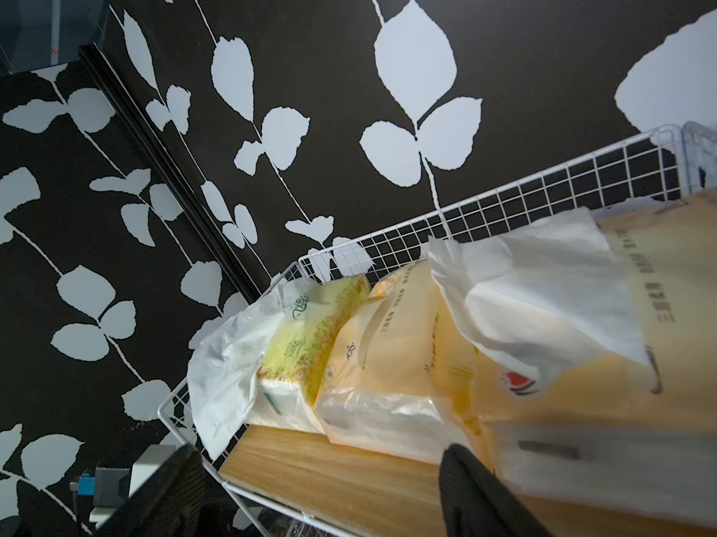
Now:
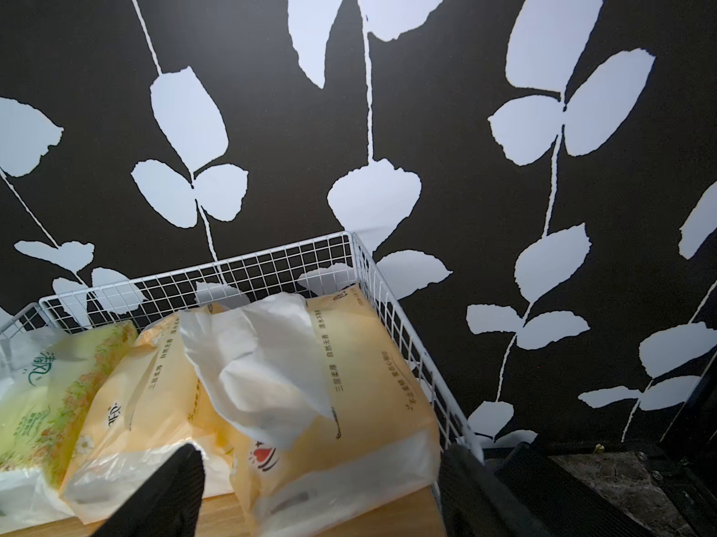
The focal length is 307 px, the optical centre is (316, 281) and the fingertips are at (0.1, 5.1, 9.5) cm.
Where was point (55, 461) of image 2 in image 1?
[309, 382]
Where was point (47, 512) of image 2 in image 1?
[305, 422]
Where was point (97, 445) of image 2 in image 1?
[337, 375]
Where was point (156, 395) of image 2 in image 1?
[388, 340]
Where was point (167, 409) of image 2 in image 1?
[400, 356]
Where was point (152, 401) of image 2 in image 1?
[383, 345]
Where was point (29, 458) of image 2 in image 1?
[292, 375]
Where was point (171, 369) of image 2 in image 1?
[404, 315]
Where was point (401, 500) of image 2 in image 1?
out of view
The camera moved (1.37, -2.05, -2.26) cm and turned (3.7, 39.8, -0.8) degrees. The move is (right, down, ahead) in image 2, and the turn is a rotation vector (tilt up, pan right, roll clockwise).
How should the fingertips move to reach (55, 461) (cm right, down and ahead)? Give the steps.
In image 1: (309, 382)
Lens distortion: small, but non-square pixels can throw off triangulation
Depth by eye ≈ 16.5 cm
Right of the camera ≈ -14.1 cm
Down from the camera ≈ 9.1 cm
From the fingertips = (right, down, depth) - fingertips = (-14.1, 9.1, 16.5) - (0.1, 5.1, 9.5) = (-14.2, 4.0, 7.0) cm
Between the fingers? no
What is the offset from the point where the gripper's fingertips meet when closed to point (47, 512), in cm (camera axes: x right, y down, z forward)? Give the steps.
In image 1: (305, 422)
Lens distortion: small, but non-square pixels can throw off triangulation
Depth by eye ≈ 17.0 cm
Right of the camera ≈ -15.0 cm
Down from the camera ≈ 12.0 cm
From the fingertips = (right, down, depth) - fingertips = (-15.0, 12.0, 17.0) - (0.1, 5.1, 9.5) = (-15.1, 6.9, 7.5) cm
Between the fingers? no
